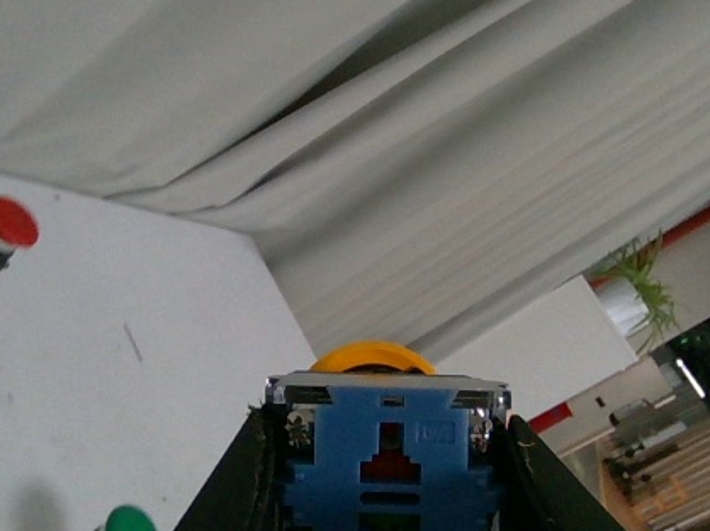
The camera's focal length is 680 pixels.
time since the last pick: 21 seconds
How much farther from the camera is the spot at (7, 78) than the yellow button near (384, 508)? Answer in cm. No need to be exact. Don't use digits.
Thirty-four centimetres.
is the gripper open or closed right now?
it's closed around a blue part.
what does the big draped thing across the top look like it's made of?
fabric
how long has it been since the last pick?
21 seconds
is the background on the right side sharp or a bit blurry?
a bit blurry
